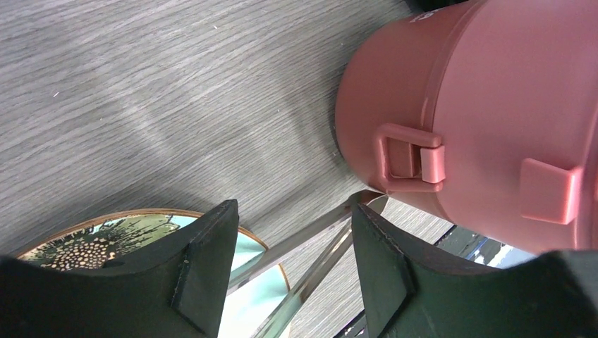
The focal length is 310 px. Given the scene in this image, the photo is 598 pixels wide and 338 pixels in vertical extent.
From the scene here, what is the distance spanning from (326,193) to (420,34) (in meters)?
0.137

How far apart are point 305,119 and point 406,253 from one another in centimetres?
16.2

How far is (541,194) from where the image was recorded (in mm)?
115

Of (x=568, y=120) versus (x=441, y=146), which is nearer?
(x=568, y=120)

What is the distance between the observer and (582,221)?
0.368ft

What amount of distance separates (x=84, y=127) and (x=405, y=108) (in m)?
0.174

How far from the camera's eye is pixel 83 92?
6.24 inches

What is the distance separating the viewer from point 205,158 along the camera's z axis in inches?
7.84

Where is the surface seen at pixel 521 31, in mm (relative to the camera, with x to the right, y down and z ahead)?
(94, -59, 128)

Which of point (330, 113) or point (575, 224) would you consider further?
point (330, 113)

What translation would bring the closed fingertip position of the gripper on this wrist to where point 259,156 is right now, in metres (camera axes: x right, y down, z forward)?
(-0.025, -0.028, 0.069)

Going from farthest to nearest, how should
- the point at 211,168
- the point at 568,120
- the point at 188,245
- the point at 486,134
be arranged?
the point at 211,168 > the point at 486,134 > the point at 568,120 > the point at 188,245

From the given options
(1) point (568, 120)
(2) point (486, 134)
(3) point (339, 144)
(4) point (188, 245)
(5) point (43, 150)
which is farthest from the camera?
(3) point (339, 144)

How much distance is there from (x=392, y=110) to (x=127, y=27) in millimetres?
153

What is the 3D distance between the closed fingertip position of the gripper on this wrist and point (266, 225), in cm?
9.1

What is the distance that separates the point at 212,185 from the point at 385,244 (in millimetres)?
142

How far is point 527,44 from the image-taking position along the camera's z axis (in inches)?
4.88

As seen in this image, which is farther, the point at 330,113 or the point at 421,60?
the point at 330,113

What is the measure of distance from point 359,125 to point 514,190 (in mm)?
98

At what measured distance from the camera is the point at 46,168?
0.517 ft

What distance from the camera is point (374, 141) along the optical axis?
0.584 ft

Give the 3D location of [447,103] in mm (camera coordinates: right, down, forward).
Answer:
(71, -32, 145)

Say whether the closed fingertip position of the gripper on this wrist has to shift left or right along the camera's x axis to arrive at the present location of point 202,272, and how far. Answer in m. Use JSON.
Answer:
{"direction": "left", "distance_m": 0.028}

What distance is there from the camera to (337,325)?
0.304 metres

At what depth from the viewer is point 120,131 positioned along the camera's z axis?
0.171 m

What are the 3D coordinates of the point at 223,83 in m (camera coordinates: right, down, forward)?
(-0.048, -0.056, 0.194)

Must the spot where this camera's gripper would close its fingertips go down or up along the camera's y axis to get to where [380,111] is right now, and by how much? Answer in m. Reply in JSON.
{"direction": "up", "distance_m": 0.054}
